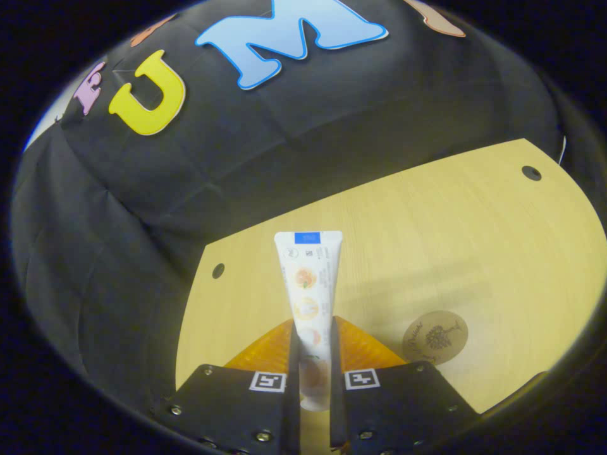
From where this photo was taken, how far away is the spot at (374, 378)?
6.0cm
20cm: is the spot at (150, 301) farther than that from the camera? (yes/no)
yes
How far back from the spot at (262, 255) is the spot at (146, 236) along the optical axis?
18.8cm
How far away does the spot at (416, 156) sit from the point where this was shot?
43.6cm
Let me check the distance from the spot at (150, 301) to the spot at (374, 378).
73.1cm
Is the spot at (133, 303) less than 100cm out from the lens? (yes/no)
yes
What's the z-distance of the spot at (326, 334) from the camera?
11.3cm
